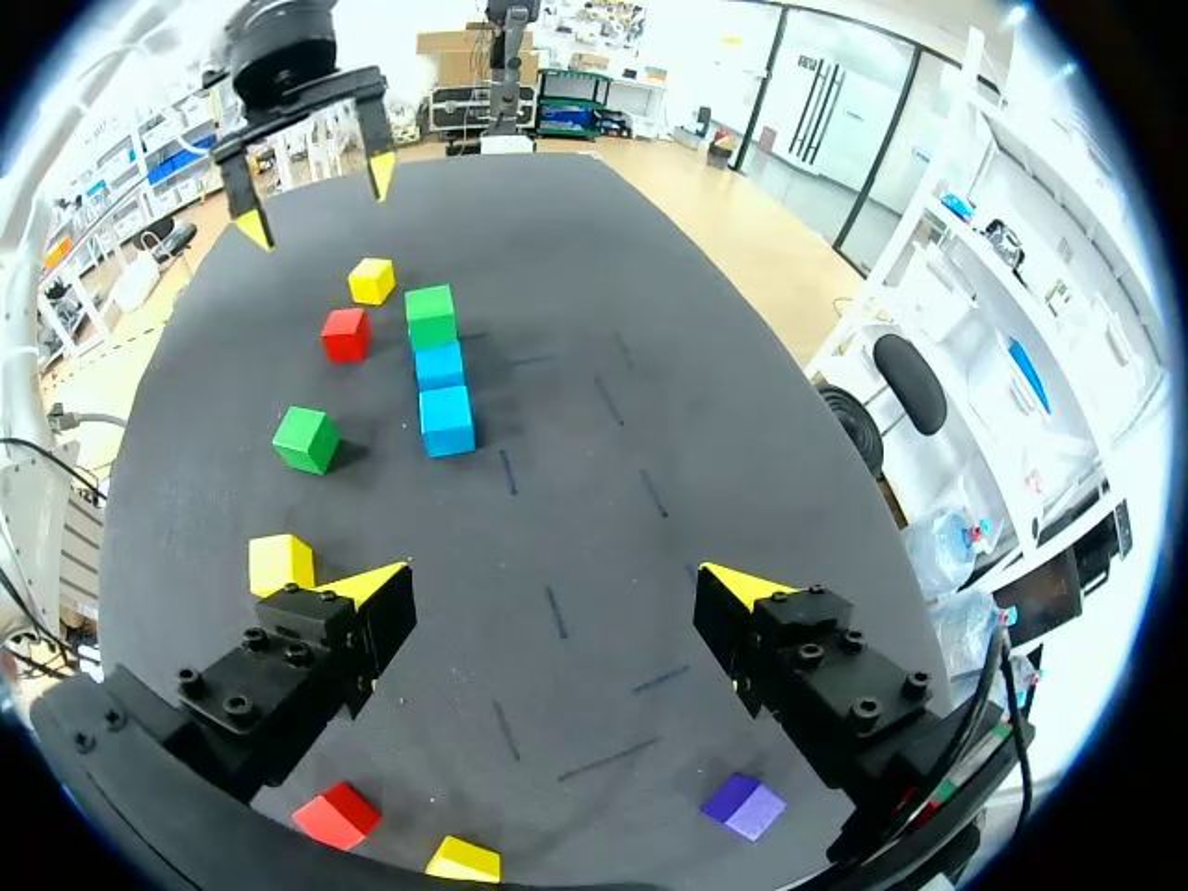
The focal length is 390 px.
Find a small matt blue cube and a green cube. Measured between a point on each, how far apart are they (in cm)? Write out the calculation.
Small matt blue cube: at (448, 426), depth ≈ 21.6 cm
Green cube: at (307, 435), depth ≈ 19.8 cm
Gap in the image plane ≈ 8.8 cm
Depth gap = 21.6 − 19.8 = 1.8 cm
Total distance = √(gap in the image plane² + depth gap²) = √(8.8² + 1.8²) = 9.0 cm
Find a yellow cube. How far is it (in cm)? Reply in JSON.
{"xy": [279, 557], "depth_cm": 15.5}
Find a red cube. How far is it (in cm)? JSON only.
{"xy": [348, 329], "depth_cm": 24.9}
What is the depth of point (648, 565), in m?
0.215
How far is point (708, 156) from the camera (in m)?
3.202
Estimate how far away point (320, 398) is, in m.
0.247
